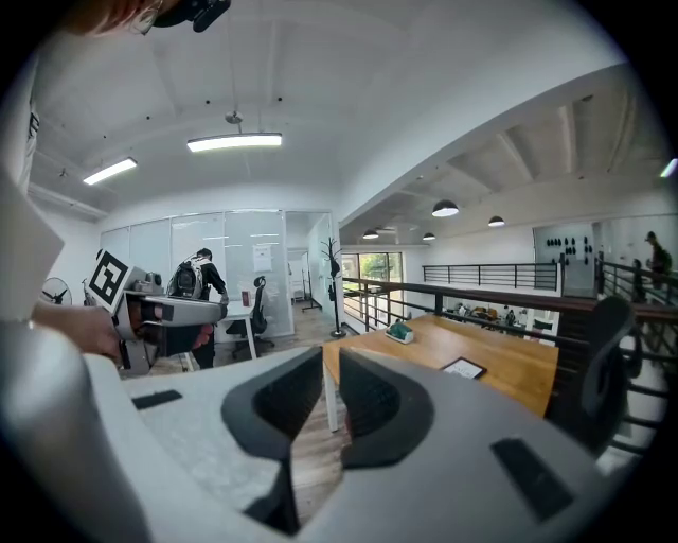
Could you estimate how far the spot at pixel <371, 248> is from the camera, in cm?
667.6 cm

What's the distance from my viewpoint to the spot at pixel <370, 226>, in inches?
254.1 in

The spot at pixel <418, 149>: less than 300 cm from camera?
Yep

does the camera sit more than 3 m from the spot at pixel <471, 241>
Yep

